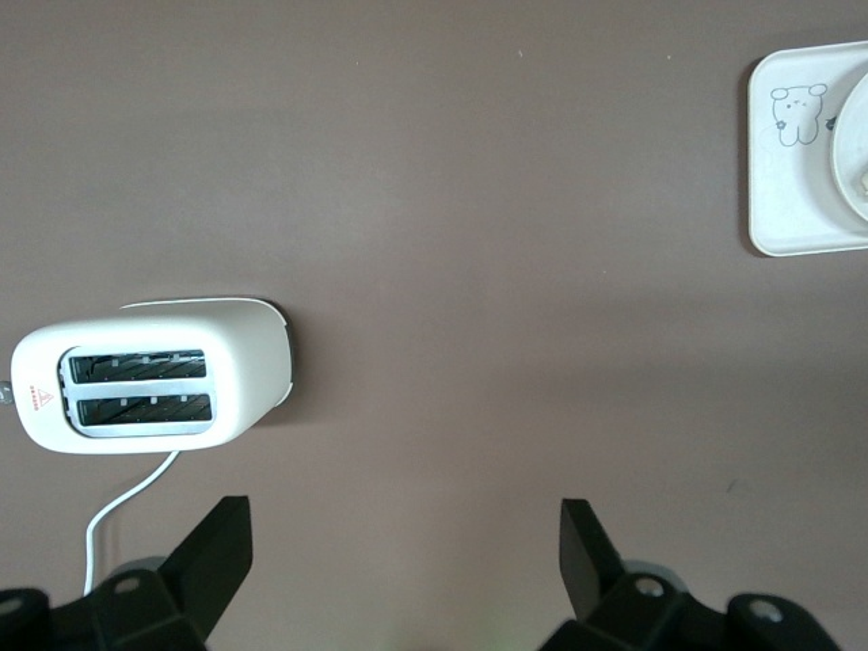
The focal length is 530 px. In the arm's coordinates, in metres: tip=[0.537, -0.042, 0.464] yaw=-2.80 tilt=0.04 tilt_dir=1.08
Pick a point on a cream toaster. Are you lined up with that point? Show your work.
Cream toaster: at (149, 373)
Where the gripper would land: (442, 338)
Offset right in the image ≈ -0.282 m
Offset up in the image ≈ -0.013 m
Image right, in the arm's axes = (cos(yaw), sin(yaw)) = (cos(-2.80), sin(-2.80)) = (-0.942, -0.335)
Image up, in the arm's axes = (-sin(yaw), cos(yaw)) = (0.335, -0.942)
Move = offset right * image right + offset up * image up = -0.282 * (-0.942, -0.335) + (-0.013) * (0.335, -0.942) = (0.261, 0.107) m
Target = tip + move = (0.537, -0.042) + (0.261, 0.107) = (0.798, 0.065) m
Distance to move = sqrt(0.261^2 + 0.107^2) = 0.282 m
Lined up (within 0.02 m)? 0.282 >= 0.02, so no
